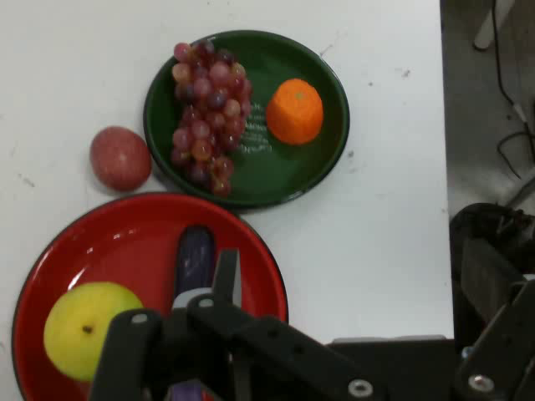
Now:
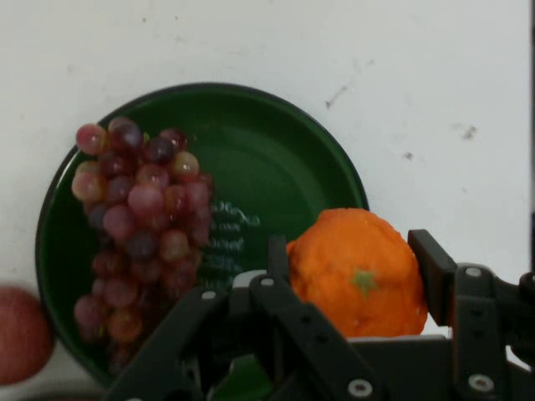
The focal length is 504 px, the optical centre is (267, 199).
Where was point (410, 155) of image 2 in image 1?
[371, 84]
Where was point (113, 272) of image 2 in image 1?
[195, 119]
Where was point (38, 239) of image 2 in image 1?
[145, 106]
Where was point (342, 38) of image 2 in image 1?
[330, 19]
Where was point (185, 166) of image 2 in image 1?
[237, 70]
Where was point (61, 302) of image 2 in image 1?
[158, 143]
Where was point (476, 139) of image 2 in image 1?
[409, 77]
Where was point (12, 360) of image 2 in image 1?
[132, 163]
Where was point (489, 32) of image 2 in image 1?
[417, 21]
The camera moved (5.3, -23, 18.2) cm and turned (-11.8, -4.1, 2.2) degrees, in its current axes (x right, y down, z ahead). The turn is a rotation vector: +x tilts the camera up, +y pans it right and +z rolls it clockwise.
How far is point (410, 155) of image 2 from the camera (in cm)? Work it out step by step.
Match in image 1: (371, 84)
Lens distortion: small
With the camera's turn undone = (371, 84) rotated by (11.8, 4.1, -2.2) degrees = (412, -41)
Disparity in y = -41 - 155 = -196 px
Pixels from centre = -41 - 199 = -240 px
Depth = (focal length · move down - pixels from centre · move ahead) / disparity = (504 · (-23) - (-240) · 18.2) / (-196) = (-11592 - (-4368)) / (-196) = -7224 / (-196) = 36.9 cm
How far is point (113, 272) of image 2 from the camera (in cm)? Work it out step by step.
Match in image 1: (195, 119)
Lens distortion: small
With the camera's turn undone = (195, 119) rotated by (11.8, 4.1, -2.2) degrees = (223, 11)
Disparity in y = 11 - 272 = -261 px
Pixels from centre = 11 - 199 = -188 px
Depth = (focal length · move down - pixels from centre · move ahead) / disparity = (504 · (-23) - (-188) · 18.2) / (-261) = (-11592 - (-3421.6)) / (-261) = -8170.4 / (-261) = 31.3 cm
